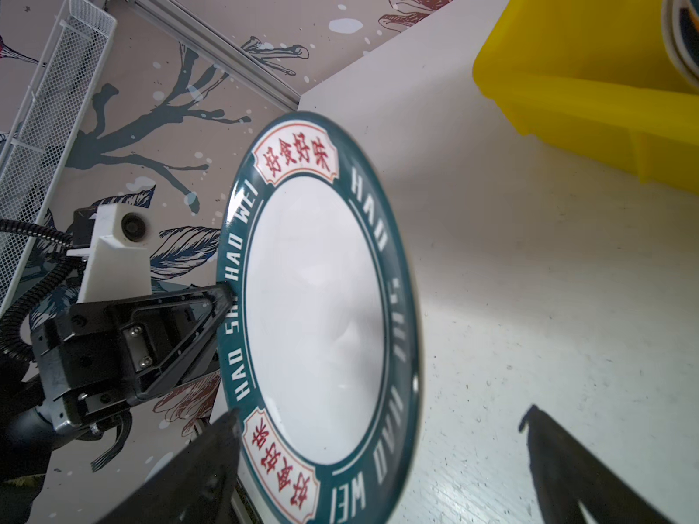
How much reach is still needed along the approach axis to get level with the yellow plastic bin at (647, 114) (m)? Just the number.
0.081
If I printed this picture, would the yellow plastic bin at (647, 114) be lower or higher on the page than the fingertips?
higher
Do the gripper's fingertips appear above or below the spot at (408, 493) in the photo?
above
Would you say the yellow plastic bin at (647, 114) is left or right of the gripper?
right
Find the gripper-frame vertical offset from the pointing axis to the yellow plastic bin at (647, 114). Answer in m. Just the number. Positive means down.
-0.082
